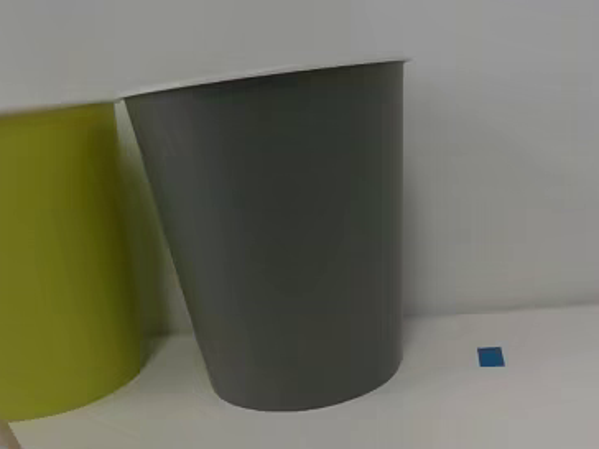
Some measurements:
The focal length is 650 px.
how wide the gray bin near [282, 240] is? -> 16.4 cm.
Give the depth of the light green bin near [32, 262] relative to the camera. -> 46.4 cm.
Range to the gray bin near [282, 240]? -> 41.4 cm.
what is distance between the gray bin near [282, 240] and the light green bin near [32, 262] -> 19.1 cm.
